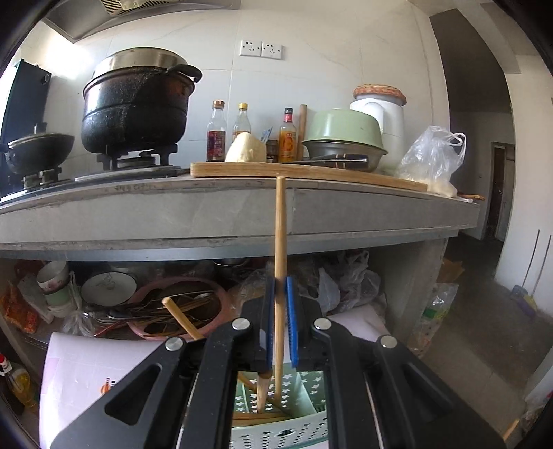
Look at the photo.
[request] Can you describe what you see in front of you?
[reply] I see a kitchen with a large black pot on a stove, bottles and bowls on a grey counter, cluttered dishes and bags on the shelf below, and my dark gripper by a light wooden stick and a pale green basket.
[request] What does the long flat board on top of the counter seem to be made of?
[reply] It seems to be made of wood.
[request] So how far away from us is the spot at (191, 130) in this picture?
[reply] 0.665 metres.
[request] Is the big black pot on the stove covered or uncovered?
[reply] The big black pot is covered with a lid.
